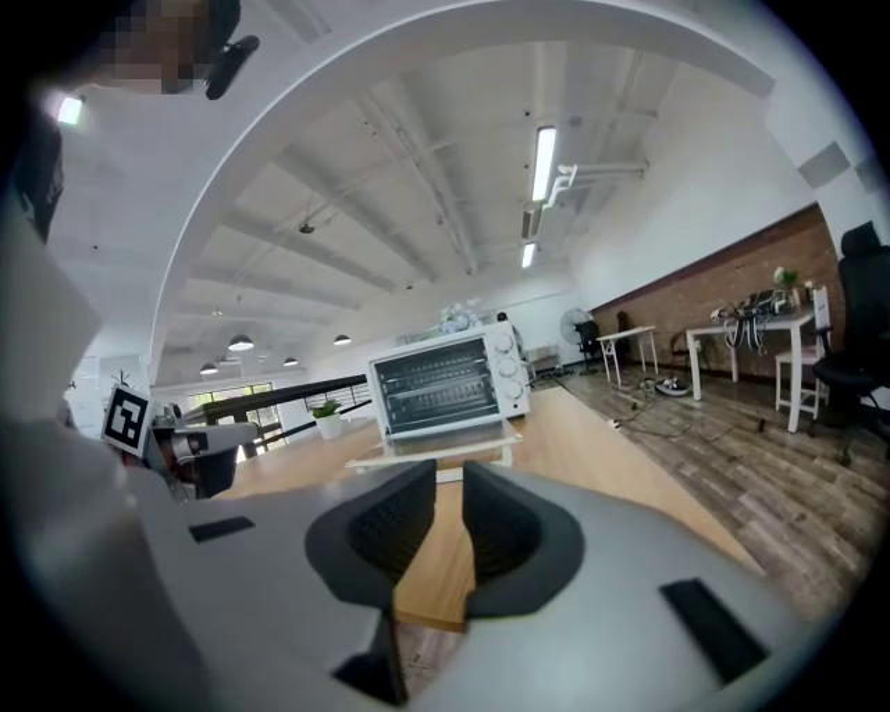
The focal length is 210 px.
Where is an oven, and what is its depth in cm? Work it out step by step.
Location: (465, 378)
Edges: (374, 400), (523, 366)
Apparent span = √((523 - 374)² + (400 - 366)²) = 153 px
True span ≈ 42.1 cm
Depth = focal length · true span / apparent span = 210 · 42.1 / 153 = 57.8 cm
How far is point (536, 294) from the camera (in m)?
5.519
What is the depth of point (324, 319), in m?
6.687
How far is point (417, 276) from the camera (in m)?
6.002
